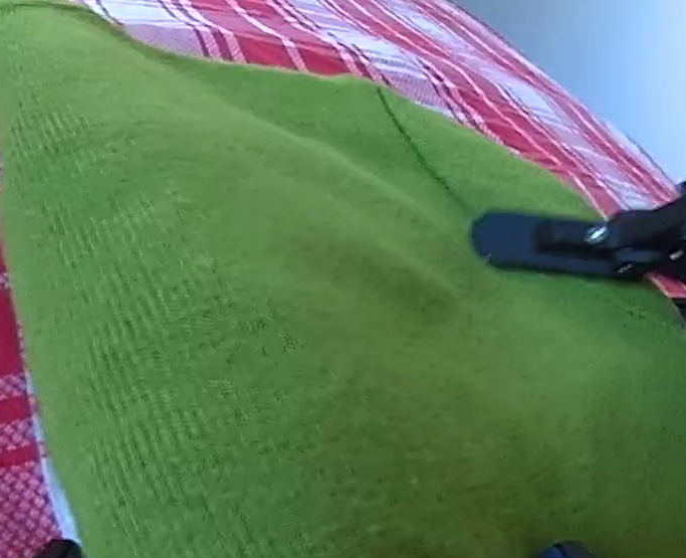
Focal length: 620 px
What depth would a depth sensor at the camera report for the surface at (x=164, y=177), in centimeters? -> about 12cm
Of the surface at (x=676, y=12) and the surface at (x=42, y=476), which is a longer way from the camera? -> the surface at (x=676, y=12)
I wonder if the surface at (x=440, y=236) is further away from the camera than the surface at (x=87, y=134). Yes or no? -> yes
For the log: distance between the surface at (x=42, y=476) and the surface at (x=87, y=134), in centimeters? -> about 8cm
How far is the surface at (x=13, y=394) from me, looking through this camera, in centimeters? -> about 12cm
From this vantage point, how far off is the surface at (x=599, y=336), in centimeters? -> about 17cm
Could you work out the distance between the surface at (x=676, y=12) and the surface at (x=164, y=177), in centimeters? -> about 167cm
